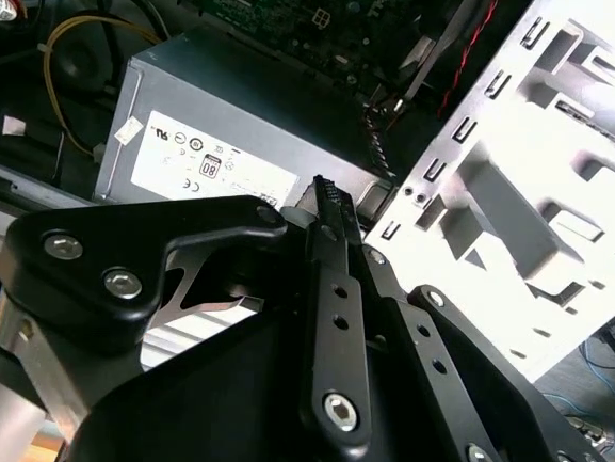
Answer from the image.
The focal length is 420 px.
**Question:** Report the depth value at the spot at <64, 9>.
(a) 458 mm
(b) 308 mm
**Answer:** (b) 308 mm

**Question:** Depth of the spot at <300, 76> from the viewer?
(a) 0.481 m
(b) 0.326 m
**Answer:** (b) 0.326 m

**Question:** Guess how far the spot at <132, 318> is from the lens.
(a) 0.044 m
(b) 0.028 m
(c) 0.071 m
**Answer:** (c) 0.071 m

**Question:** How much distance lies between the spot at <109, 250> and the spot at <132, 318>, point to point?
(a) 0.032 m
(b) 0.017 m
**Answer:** (b) 0.017 m

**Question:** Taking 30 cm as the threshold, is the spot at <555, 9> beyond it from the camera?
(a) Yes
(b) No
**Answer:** (b) No

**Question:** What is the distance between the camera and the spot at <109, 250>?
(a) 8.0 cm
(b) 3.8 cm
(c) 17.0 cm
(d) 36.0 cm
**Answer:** (a) 8.0 cm

